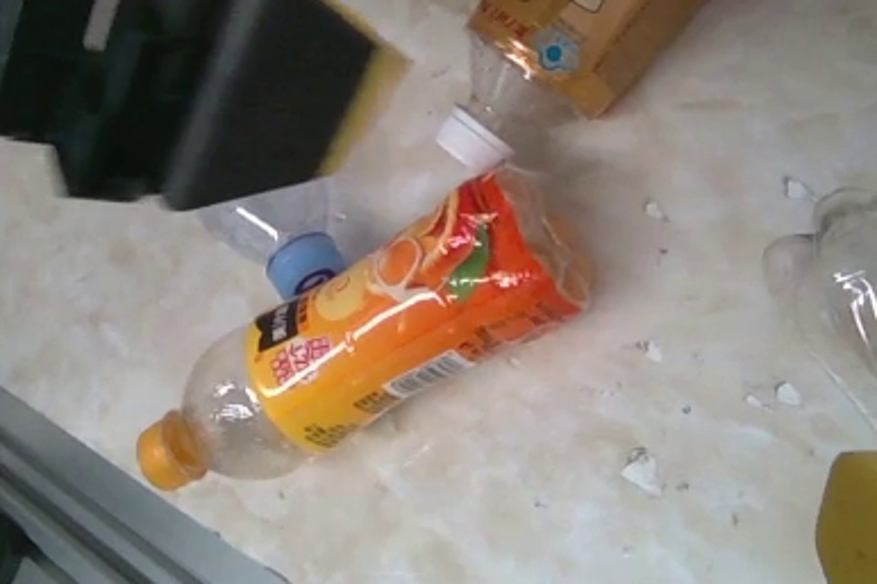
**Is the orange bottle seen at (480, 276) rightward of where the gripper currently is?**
Yes.

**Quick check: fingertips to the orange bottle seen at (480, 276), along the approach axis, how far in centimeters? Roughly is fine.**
19 cm.

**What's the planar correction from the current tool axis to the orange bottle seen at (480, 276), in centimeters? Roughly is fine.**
4 cm right and 10 cm down.

